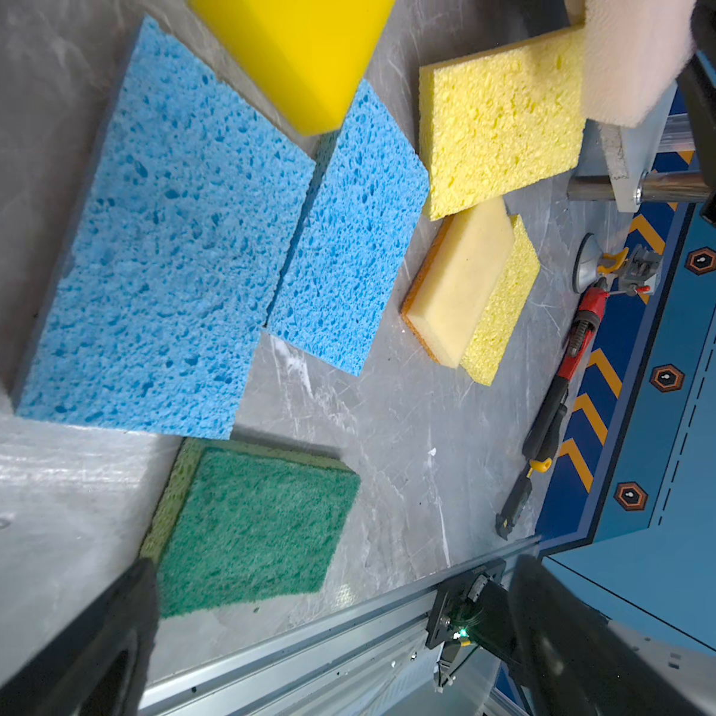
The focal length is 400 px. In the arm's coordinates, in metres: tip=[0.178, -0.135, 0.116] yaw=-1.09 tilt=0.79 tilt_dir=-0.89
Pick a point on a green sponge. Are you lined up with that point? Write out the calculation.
Green sponge: pixel (249, 520)
Spot straight below the gripper: (165, 436)
Gap right in the picture ≈ 0.031 m
Gap up in the picture ≈ -0.052 m
Picture right, in the arm's axes = (cos(yaw), sin(yaw)) = (cos(-1.09), sin(-1.09)) = (0.462, -0.887)
Picture up, in the arm's axes = (-sin(yaw), cos(yaw)) = (0.887, 0.462)
Move = gap right × picture right + gap up × picture up = 0.031 × (0.462, -0.887) + (-0.052) × (0.887, 0.462) = (-0.032, -0.052) m
Target = tip + move = (0.178, -0.135) + (-0.032, -0.052) = (0.146, -0.187) m
Length of the move = √((-0.032)² + (-0.052)²) = 0.061 m
Lined up (within 0.02 m)? 0.061 ≥ 0.02, so no
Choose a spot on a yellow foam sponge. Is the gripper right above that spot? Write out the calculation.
Yellow foam sponge: pixel (499, 100)
Spot straight below the gripper: (165, 436)
Gap right in the picture ≈ 0.199 m
Gap up in the picture ≈ 0.132 m
Picture right, in the arm's axes = (cos(yaw), sin(yaw)) = (cos(-1.09), sin(-1.09)) = (0.462, -0.887)
Picture up, in the arm's axes = (-sin(yaw), cos(yaw)) = (0.887, 0.462)
Move = gap right × picture right + gap up × picture up = 0.199 × (0.462, -0.887) + 0.132 × (0.887, 0.462) = (0.209, -0.116) m
Target = tip + move = (0.178, -0.135) + (0.209, -0.116) = (0.387, -0.251) m
Length of the move = √(0.209² + (-0.116)²) = 0.239 m
Lined up (within 0.02 m)? 0.239 ≥ 0.02, so no
